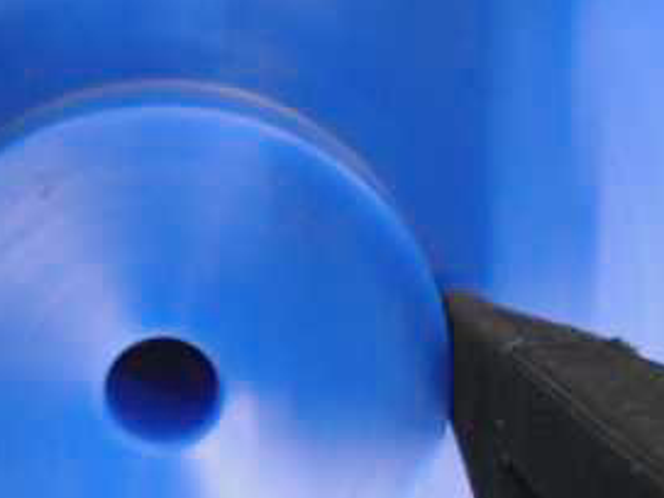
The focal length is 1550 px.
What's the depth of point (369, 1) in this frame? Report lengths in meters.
About 0.168 m
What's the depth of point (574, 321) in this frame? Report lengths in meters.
About 0.181 m
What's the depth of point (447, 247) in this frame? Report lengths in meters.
About 0.177 m
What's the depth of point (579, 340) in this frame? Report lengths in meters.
About 0.143 m
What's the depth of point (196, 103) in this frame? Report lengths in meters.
About 0.158 m
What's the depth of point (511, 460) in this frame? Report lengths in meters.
About 0.141 m
